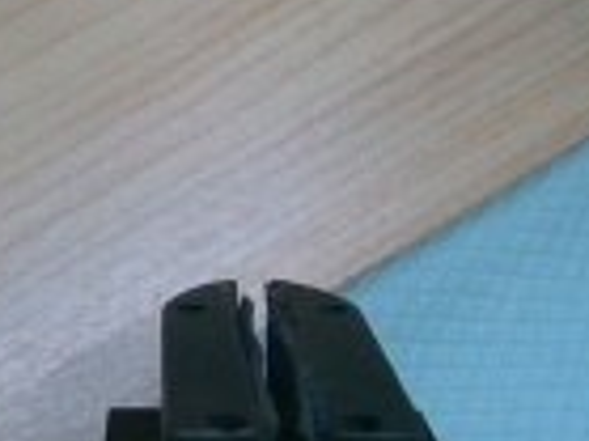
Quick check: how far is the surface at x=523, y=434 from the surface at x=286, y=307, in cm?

About 3.2 cm apart.

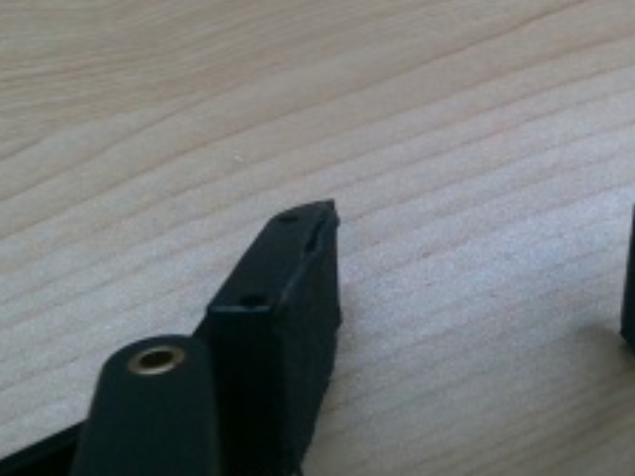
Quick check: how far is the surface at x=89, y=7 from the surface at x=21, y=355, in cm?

About 8.7 cm apart.

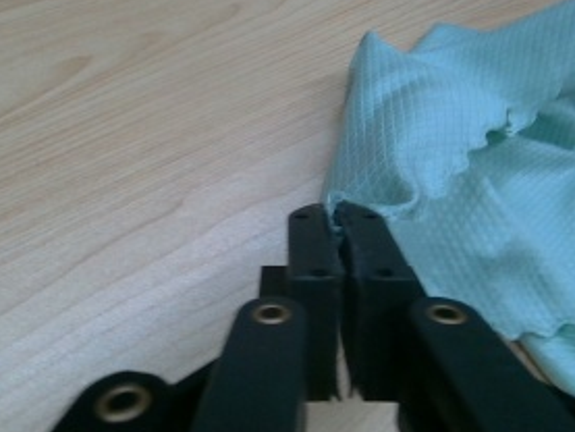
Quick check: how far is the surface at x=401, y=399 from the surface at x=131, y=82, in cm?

About 18.5 cm apart.

